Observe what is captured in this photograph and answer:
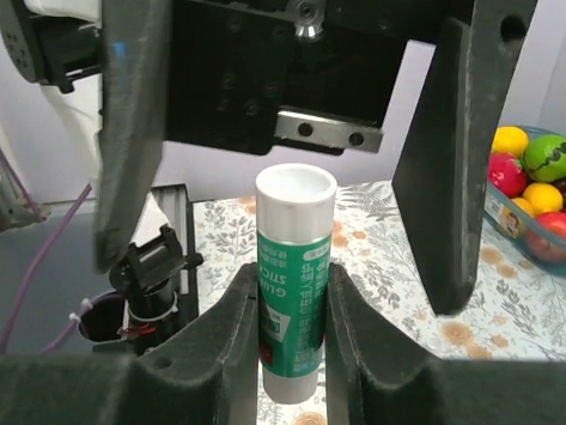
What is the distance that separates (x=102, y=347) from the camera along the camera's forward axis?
615mm

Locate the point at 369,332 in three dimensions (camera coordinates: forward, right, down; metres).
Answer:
(0.092, 0.017, 0.024)

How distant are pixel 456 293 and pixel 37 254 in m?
0.79

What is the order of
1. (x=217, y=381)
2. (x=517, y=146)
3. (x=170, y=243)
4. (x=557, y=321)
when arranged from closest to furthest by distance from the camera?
(x=217, y=381) → (x=170, y=243) → (x=557, y=321) → (x=517, y=146)

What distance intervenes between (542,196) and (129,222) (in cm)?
79.9

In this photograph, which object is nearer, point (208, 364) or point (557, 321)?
point (208, 364)

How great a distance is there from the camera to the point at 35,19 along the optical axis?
413mm

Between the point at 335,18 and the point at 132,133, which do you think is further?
the point at 335,18

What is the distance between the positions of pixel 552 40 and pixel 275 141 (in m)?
0.91

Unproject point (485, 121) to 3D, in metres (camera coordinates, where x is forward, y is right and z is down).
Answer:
(0.120, 0.053, -0.024)

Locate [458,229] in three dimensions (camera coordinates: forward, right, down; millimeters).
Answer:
(112, 43, 4)

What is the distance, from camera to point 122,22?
4.49 inches

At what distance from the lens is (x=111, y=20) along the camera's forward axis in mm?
114

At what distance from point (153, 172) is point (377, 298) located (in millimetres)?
580

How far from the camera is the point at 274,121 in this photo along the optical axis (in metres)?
0.17

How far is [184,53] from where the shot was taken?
0.15 meters

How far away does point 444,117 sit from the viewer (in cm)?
12.9

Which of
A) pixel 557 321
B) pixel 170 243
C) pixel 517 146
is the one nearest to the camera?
pixel 170 243

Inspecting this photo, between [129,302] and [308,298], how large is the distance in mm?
542

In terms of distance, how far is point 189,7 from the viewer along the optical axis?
14.1 cm

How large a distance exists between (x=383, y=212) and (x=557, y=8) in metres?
0.49

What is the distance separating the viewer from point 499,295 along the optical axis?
669 mm

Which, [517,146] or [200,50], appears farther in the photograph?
[517,146]
